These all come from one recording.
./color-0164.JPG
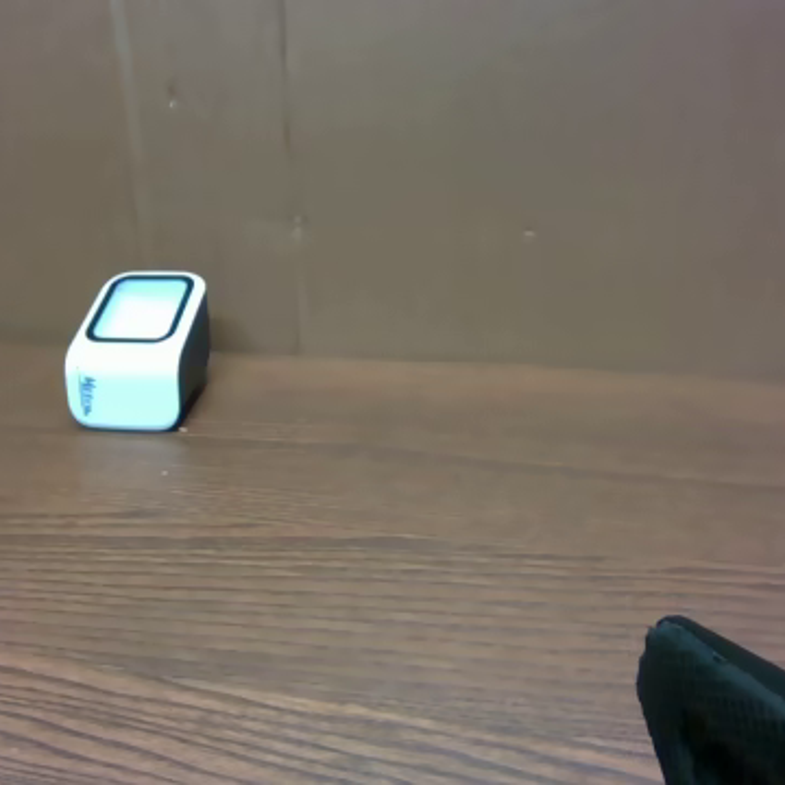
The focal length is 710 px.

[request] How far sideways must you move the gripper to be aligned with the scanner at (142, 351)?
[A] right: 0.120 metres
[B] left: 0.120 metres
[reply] B
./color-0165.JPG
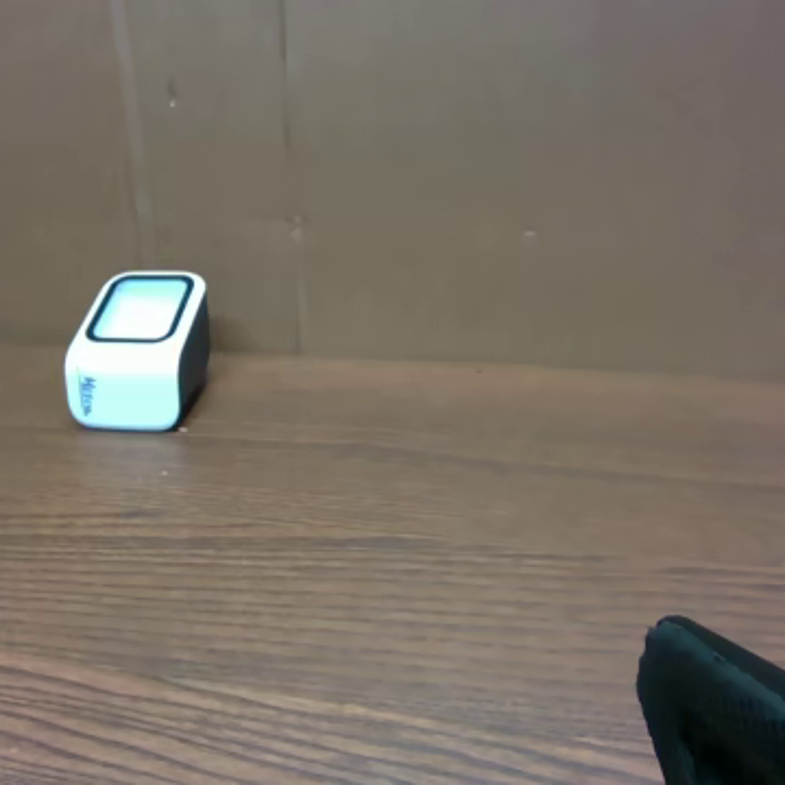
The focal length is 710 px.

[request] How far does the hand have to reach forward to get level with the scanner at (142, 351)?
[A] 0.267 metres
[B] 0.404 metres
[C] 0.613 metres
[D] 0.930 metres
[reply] B
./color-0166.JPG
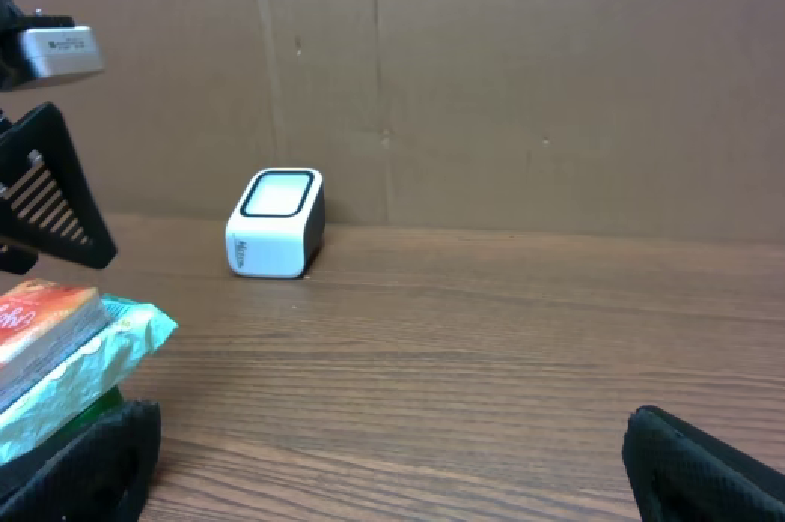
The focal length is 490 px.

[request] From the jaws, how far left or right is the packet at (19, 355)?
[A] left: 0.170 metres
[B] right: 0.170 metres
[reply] A
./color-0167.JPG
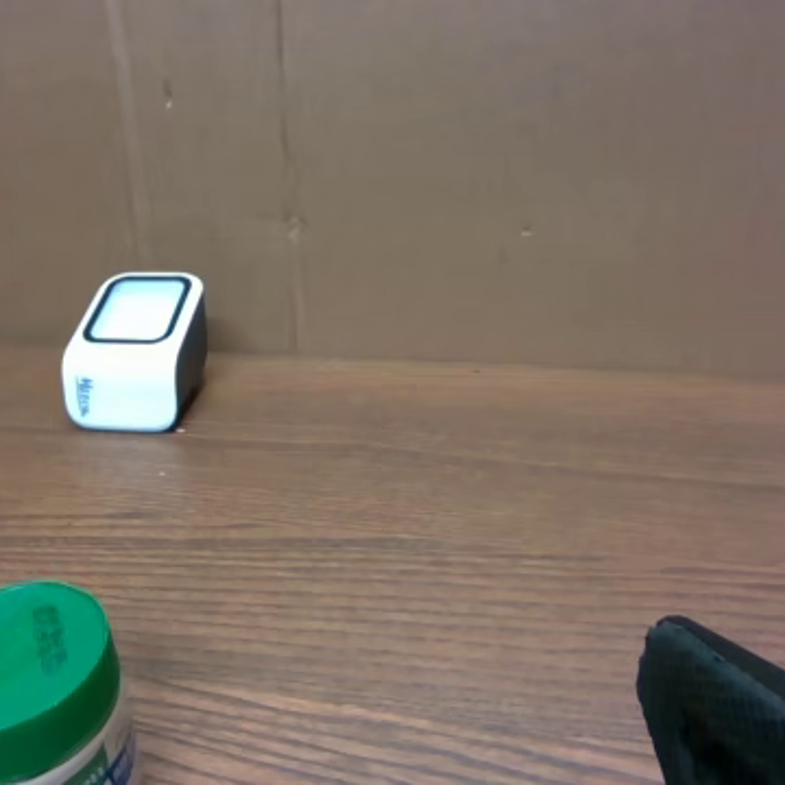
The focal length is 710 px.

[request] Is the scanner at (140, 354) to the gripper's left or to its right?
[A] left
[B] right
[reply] A
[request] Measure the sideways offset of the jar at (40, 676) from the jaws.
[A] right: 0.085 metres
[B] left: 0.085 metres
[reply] B
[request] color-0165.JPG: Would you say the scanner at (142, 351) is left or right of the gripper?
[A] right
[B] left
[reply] B
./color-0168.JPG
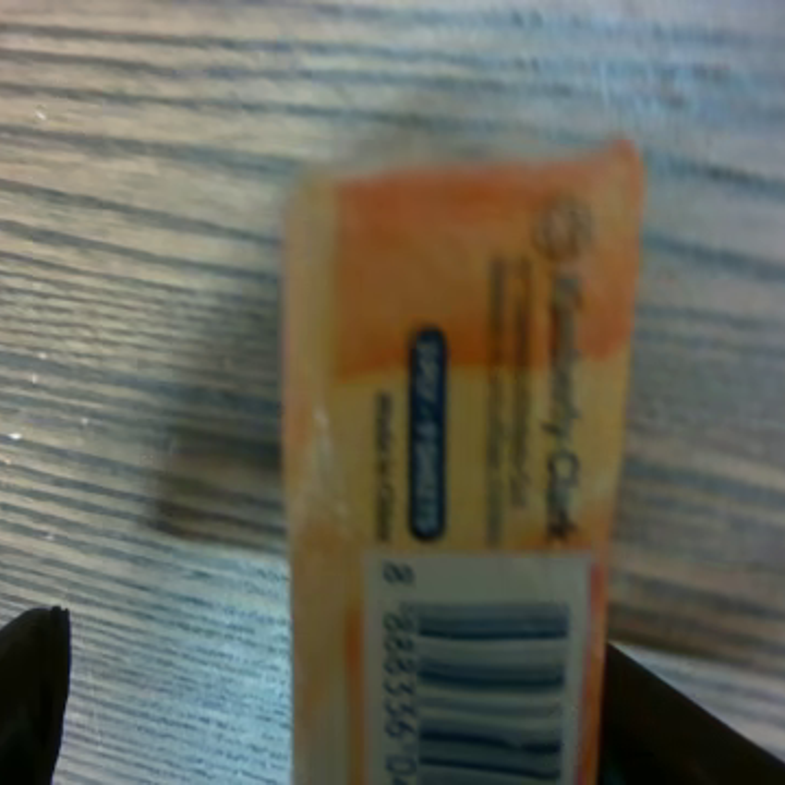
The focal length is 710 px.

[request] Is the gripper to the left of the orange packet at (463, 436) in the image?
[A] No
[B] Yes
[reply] B
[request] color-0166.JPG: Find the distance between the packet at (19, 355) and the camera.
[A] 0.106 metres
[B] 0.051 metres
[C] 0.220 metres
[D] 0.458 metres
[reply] C
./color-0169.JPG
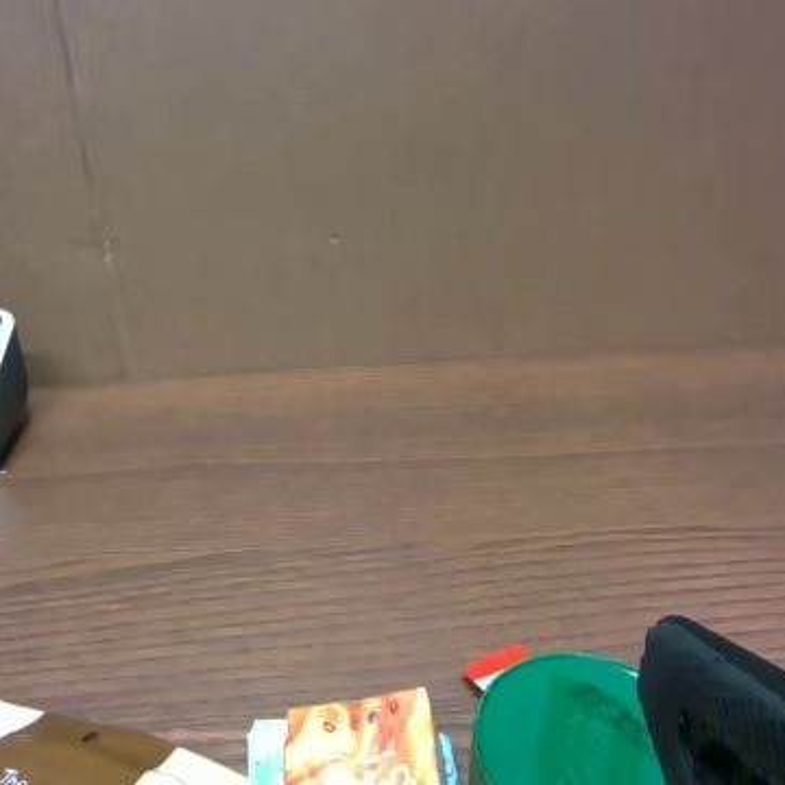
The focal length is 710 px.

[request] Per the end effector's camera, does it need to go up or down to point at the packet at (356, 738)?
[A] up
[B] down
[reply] B
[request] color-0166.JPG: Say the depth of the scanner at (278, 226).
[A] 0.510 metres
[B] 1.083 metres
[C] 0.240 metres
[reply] A
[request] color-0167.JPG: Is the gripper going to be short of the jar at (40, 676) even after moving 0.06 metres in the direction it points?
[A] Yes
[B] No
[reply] A
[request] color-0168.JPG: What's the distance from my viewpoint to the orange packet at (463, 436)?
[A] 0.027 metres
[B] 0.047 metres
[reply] B
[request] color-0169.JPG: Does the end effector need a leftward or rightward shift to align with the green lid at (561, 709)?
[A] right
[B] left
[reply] A
